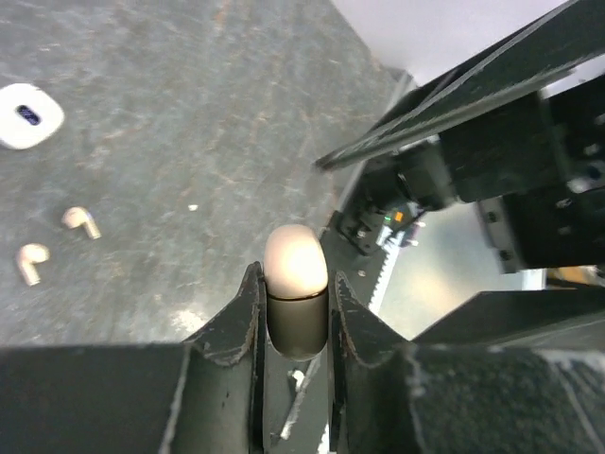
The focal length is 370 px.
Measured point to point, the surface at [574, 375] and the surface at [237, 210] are 15.9 in apart.
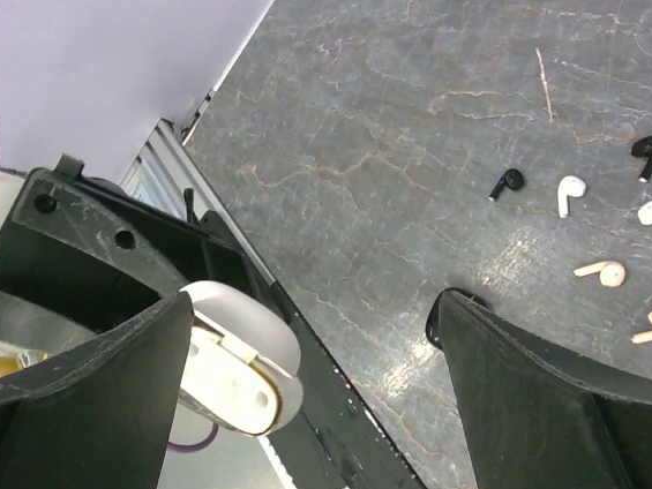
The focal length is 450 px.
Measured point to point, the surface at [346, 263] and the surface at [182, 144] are 13.6 in apart.
